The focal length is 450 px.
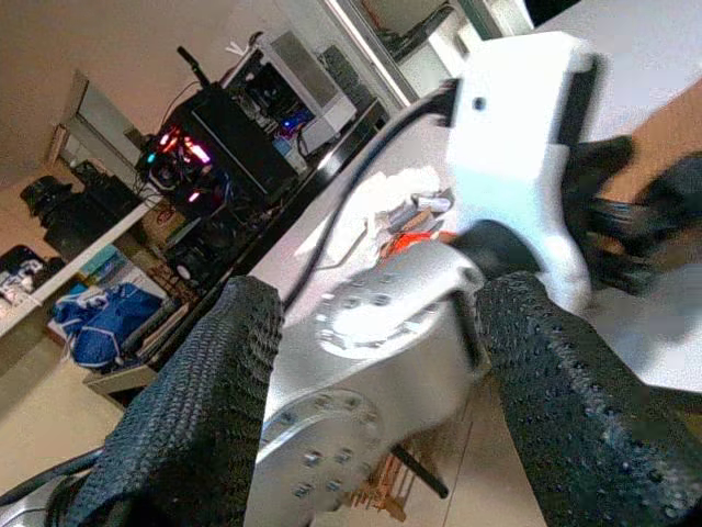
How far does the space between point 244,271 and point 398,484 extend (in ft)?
2.00

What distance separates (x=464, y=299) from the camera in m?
0.17

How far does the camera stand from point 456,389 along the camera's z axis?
0.572 feet

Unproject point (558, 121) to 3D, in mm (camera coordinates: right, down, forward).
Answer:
(70, -45, 147)

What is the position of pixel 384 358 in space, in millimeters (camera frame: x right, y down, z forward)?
(12, 36, 154)

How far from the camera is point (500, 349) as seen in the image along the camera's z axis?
91 mm

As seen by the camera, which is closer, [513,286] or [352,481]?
[513,286]

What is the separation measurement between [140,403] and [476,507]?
986mm

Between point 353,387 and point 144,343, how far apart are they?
103.2 centimetres

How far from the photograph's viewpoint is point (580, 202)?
0.555ft

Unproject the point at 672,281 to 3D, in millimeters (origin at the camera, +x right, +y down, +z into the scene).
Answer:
(140, 11, 189)

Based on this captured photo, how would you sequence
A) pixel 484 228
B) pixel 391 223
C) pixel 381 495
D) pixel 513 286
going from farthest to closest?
pixel 381 495
pixel 391 223
pixel 484 228
pixel 513 286

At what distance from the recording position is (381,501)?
0.93m

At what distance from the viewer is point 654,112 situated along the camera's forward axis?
0.28 m

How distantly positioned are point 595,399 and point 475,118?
0.14 meters

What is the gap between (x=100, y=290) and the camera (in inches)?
46.14

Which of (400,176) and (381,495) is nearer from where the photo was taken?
(400,176)

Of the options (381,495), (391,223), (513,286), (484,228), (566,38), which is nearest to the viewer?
(513,286)

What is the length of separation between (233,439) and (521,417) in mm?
51

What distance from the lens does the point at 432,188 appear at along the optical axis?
0.45 meters

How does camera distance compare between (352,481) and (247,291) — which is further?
(352,481)

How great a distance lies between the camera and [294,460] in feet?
0.48
